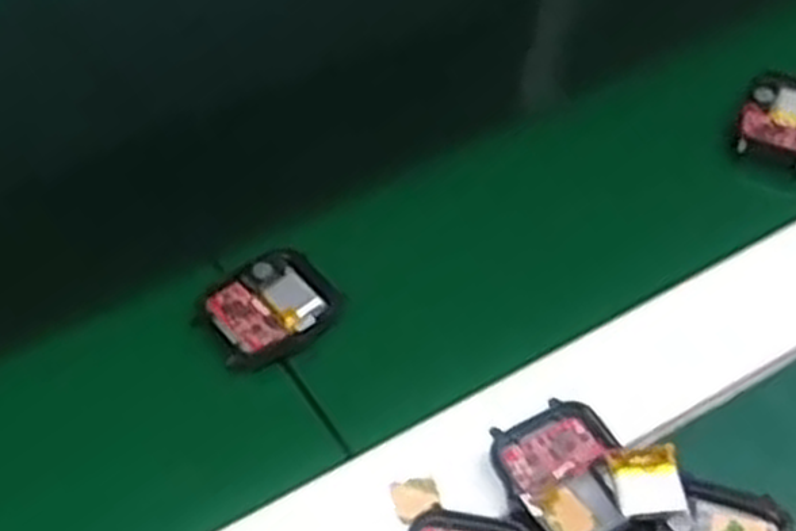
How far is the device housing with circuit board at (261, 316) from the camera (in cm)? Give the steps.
Edge pixels: (229, 362), (337, 292)
Physical size ≈ 4.4 cm
Apparent size = √((337 − 229)² + (362 − 292)²) = 129 px
Focal length ≈ 1080 px
Depth = focal length × physical size / apparent size = 1080 × 4.4 / 129 = 36.8 cm
